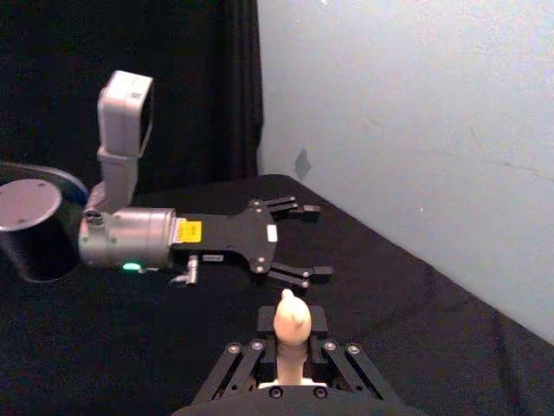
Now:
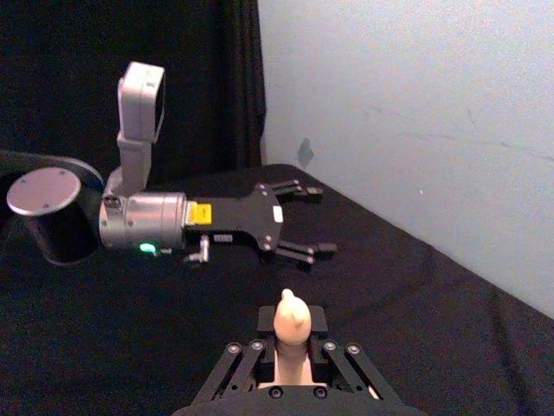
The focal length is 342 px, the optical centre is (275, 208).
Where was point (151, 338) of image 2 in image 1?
[133, 360]
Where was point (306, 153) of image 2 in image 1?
[304, 165]
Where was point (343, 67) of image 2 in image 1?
[342, 78]
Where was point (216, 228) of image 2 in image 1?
[206, 247]
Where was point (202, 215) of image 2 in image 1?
[192, 233]
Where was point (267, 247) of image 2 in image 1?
[260, 269]
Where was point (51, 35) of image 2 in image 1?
[44, 37]
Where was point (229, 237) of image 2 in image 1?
[220, 257]
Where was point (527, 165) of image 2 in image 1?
[531, 185]
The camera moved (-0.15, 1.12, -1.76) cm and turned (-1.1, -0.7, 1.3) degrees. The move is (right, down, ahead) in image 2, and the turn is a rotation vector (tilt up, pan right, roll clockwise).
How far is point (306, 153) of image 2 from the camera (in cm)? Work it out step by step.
In image 1: (304, 165)
Lens distortion: small
Corrected for the turn = (304, 165) rotated by (1.1, 0.7, -1.3) degrees = (307, 158)
Parallax in y = 158 - 153 = 5 px, too small to triangulate
Depth ~ 79.5 cm
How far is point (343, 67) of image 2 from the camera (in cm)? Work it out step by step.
In image 1: (342, 78)
Lens distortion: small
Corrected for the turn = (342, 78) rotated by (1.1, 0.7, -1.3) degrees = (344, 69)
Parallax in y = 69 - 67 = 2 px, too small to triangulate
Depth ~ 61.7 cm
